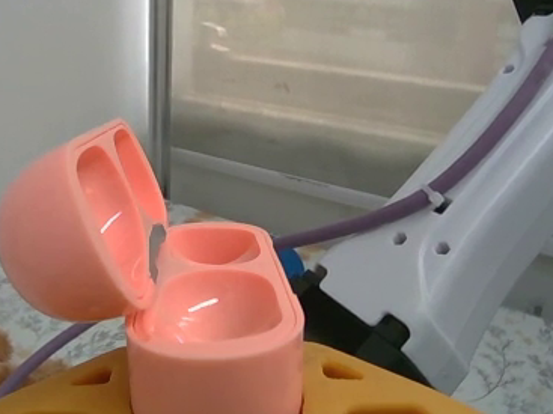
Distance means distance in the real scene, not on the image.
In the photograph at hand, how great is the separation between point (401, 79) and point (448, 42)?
0.276ft

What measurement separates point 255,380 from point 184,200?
1.126 m

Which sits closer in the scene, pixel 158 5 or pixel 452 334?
pixel 452 334

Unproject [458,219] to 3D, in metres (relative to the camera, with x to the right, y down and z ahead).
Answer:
(0.076, 0.005, 0.262)

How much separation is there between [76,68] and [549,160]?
2.628ft

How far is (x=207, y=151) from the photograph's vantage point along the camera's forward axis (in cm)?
111.6

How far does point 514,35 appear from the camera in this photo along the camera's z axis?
0.819 m

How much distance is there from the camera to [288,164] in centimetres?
104.7

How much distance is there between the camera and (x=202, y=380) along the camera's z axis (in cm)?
6.3

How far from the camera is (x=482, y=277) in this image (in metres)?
0.264

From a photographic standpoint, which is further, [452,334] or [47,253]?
[452,334]

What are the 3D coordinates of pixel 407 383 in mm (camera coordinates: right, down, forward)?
(17, 23, 82)

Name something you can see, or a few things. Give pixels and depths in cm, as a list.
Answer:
- case [210,316]: 7.4 cm

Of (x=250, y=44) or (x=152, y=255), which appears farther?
(x=250, y=44)

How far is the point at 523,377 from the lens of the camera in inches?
26.76

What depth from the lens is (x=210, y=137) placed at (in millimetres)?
1104

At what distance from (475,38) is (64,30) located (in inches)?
23.72

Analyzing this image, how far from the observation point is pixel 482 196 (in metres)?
0.262
